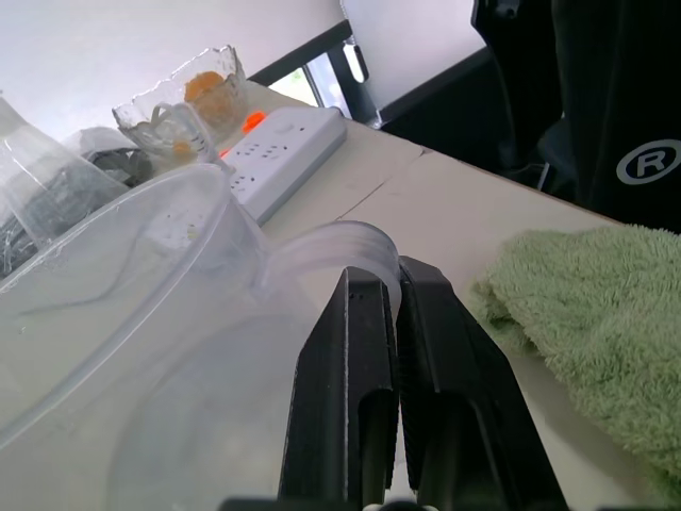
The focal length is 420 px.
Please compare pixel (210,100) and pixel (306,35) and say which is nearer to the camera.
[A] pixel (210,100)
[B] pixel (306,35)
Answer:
A
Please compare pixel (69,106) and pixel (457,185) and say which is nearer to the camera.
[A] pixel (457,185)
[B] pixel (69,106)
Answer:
A
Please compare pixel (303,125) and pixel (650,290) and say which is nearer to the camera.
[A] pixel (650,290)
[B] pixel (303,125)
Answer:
A
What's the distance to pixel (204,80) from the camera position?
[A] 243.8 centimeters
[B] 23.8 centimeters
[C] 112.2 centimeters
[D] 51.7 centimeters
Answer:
D
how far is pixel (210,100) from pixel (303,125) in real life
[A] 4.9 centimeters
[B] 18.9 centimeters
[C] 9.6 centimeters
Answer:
B
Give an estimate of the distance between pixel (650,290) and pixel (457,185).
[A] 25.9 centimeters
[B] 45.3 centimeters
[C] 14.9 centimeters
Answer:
C
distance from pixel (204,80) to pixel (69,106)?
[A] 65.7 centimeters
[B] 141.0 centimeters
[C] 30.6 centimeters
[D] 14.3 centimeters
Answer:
C
